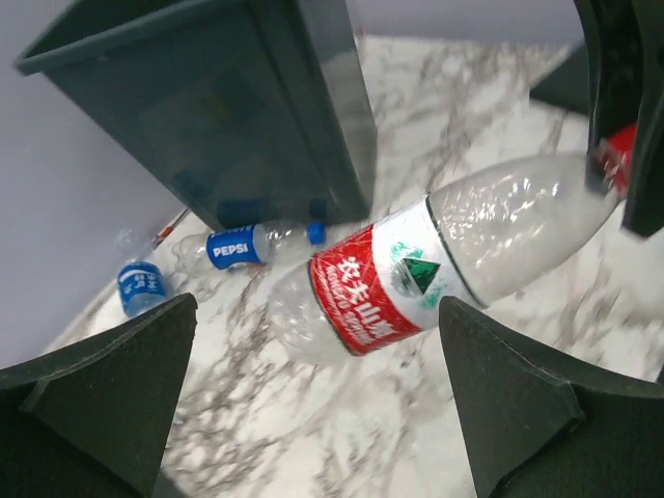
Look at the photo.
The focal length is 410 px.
Query: If the bottle at [499, 227] is the target, is a rightward correction in the camera view the wrong move?
Result: No.
Query: Which direction, left or right, in the camera's frame, would you tell someone to slide the bottle at [499, 227] so it sits level with the gripper side to side?
Result: Left.
